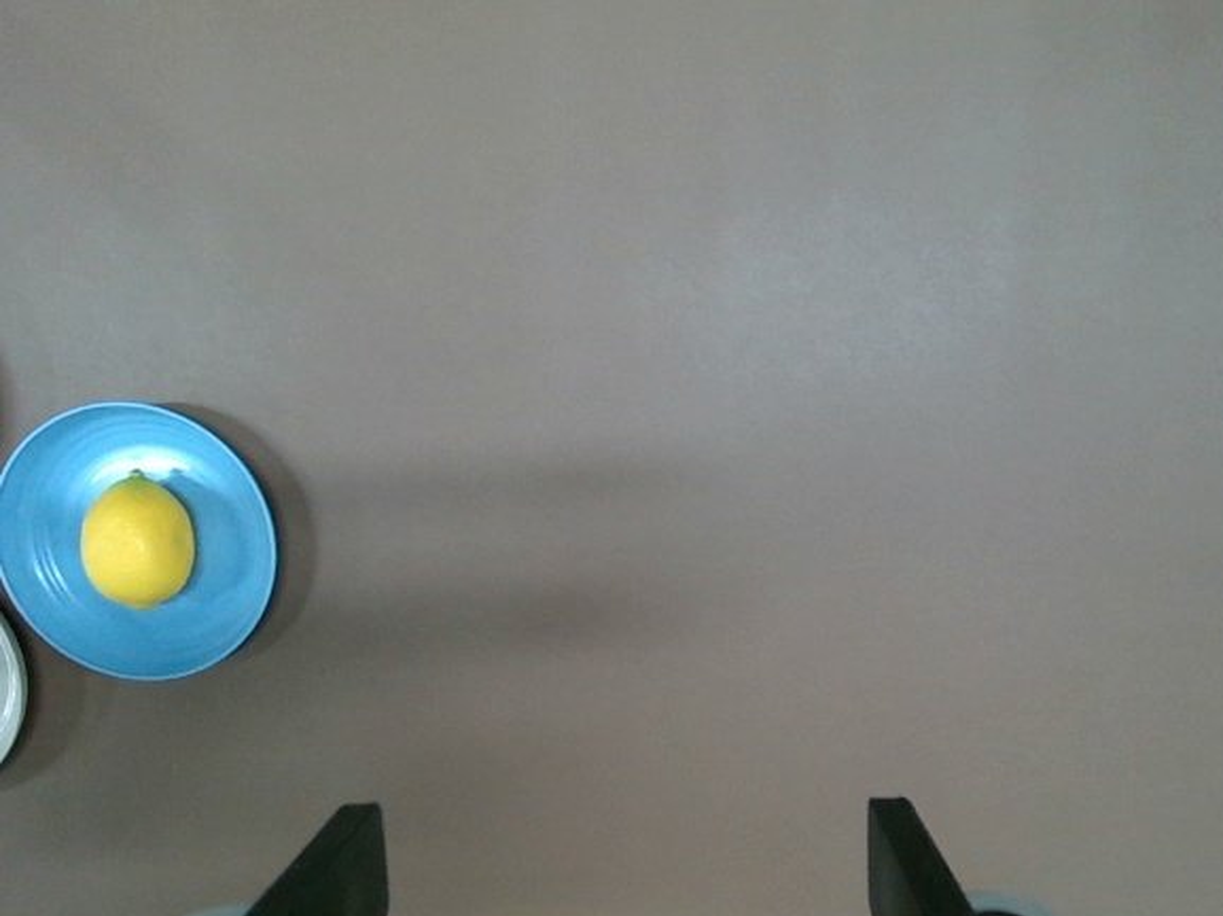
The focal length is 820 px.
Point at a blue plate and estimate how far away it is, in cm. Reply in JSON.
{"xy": [87, 446], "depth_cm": 57.8}
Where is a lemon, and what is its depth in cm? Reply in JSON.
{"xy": [138, 529], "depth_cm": 54.6}
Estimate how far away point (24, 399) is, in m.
0.58
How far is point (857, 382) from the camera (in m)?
0.57
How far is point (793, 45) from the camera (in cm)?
53.2
